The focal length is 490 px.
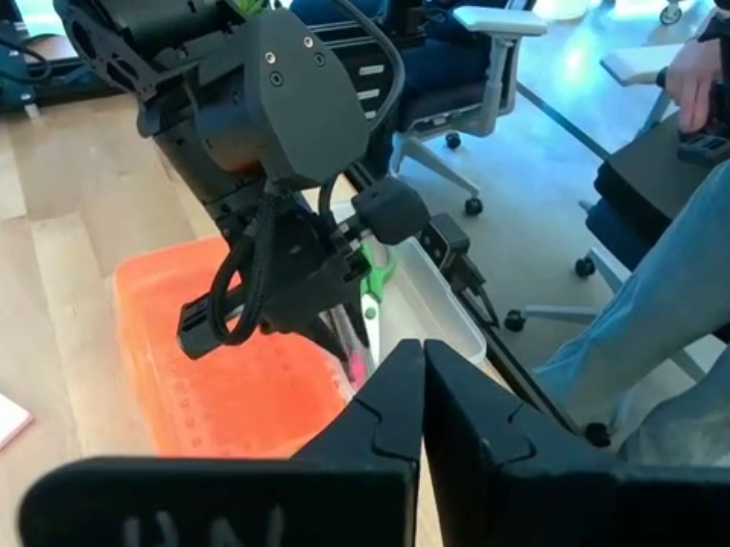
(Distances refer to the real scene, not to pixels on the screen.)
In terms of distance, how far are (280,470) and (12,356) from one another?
0.469 metres

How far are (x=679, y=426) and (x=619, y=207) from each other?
0.448m

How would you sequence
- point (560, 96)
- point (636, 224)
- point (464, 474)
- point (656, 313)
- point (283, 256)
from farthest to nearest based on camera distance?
point (560, 96) → point (636, 224) → point (656, 313) → point (283, 256) → point (464, 474)

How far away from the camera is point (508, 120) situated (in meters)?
2.283

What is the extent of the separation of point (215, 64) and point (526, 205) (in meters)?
1.799

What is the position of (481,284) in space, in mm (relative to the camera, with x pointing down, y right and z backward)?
(11, 113, -472)

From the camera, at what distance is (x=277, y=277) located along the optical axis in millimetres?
270

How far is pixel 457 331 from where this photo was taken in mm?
452

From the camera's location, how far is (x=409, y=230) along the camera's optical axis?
32.7 cm

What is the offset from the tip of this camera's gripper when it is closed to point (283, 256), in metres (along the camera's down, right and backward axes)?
(-0.030, -0.058, -0.165)

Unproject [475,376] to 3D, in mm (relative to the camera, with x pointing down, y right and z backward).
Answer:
(17, 19, -83)

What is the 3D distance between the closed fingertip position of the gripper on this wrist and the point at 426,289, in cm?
37.8

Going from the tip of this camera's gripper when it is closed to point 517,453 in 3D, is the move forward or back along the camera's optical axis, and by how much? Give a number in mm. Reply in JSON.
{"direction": "back", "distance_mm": 51}

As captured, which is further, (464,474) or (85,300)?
(85,300)

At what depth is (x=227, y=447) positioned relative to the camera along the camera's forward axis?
14.72 inches

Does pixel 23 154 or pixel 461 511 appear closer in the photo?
pixel 461 511

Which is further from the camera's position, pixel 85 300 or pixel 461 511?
pixel 85 300

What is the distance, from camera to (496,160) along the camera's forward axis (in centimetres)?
206.4

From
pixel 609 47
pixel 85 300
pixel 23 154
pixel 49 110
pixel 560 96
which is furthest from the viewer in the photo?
pixel 609 47

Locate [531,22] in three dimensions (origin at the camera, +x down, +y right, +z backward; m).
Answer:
(-0.651, 0.432, -1.261)

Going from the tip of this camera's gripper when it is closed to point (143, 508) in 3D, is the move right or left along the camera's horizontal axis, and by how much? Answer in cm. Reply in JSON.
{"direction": "left", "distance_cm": 2.9}

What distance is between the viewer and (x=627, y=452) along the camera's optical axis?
3.419 ft

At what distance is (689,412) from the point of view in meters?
0.868

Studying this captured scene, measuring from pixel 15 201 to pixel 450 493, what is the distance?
23.14 inches

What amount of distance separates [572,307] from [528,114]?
50.67 inches

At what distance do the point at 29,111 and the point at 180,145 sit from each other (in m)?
0.454

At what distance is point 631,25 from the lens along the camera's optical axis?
10.787 ft
